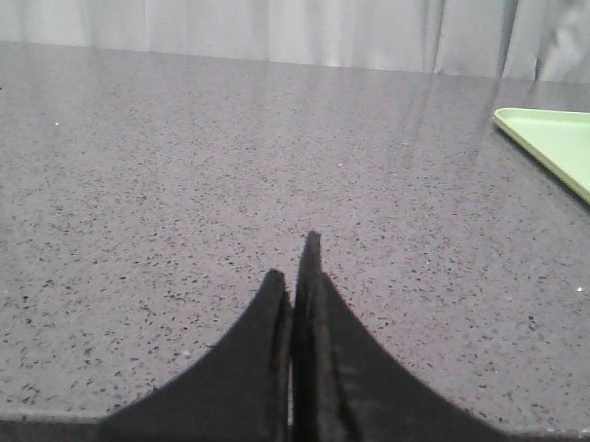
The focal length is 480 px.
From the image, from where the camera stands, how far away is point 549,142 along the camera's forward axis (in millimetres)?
465

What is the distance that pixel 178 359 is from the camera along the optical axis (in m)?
0.198

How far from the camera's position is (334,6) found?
69.5cm

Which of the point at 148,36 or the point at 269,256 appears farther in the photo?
the point at 148,36

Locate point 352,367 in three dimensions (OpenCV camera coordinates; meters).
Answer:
(0.009, 0.023, 0.076)

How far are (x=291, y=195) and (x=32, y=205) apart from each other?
6.39 inches

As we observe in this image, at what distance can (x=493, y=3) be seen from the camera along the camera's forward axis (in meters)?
0.687

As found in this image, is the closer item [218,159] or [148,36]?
[218,159]

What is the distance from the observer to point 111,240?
0.884ft

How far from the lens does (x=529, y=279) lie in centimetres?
26.3

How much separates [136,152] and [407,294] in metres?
0.246

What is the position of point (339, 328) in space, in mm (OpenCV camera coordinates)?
(8, 20, 90)

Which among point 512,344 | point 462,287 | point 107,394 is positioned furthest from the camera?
point 462,287

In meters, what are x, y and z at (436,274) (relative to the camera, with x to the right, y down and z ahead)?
(0.077, 0.029, 0.262)

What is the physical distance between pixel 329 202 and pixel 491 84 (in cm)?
49.1

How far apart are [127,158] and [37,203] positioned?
8.5 centimetres

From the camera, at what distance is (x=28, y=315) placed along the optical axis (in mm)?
215

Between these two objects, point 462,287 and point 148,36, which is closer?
point 462,287

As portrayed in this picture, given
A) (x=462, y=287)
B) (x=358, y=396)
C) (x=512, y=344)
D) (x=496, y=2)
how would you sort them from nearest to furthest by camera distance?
(x=358, y=396), (x=512, y=344), (x=462, y=287), (x=496, y=2)

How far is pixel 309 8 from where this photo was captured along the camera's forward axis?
696 mm

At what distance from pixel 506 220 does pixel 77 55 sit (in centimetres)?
61.2

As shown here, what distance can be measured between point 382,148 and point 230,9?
40.2cm

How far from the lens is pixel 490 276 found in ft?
0.865
